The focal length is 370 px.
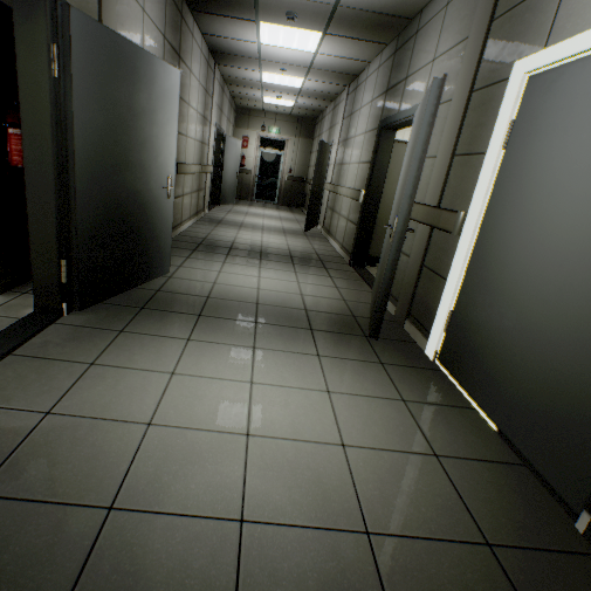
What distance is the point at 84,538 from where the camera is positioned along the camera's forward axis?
4.06 ft

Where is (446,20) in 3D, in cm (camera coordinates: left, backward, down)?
(-149, -390, -274)

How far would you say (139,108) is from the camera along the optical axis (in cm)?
308

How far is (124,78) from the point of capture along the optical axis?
9.29 ft

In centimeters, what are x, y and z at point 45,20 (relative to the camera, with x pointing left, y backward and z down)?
(151, -219, -165)

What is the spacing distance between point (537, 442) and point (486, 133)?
7.10ft

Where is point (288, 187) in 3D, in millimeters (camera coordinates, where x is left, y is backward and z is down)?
(325, -15028, -4275)

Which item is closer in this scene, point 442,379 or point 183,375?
point 183,375

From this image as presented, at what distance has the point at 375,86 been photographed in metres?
6.32

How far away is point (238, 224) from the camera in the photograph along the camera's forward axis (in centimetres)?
871

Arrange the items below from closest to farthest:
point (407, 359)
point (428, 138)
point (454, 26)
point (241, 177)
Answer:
1. point (428, 138)
2. point (407, 359)
3. point (454, 26)
4. point (241, 177)

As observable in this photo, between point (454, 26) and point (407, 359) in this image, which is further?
point (454, 26)

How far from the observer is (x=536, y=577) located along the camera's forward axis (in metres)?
1.45

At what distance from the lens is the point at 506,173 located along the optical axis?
2.59m

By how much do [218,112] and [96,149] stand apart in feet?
25.6

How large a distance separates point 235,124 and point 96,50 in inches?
497

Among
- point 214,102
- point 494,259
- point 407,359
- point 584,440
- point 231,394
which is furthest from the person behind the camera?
point 214,102

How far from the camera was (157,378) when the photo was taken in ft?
7.29

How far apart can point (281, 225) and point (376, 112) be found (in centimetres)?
412

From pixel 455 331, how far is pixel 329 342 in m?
0.97

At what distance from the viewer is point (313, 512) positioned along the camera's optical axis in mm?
1527

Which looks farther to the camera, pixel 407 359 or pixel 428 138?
pixel 407 359

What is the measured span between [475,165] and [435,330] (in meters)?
1.32
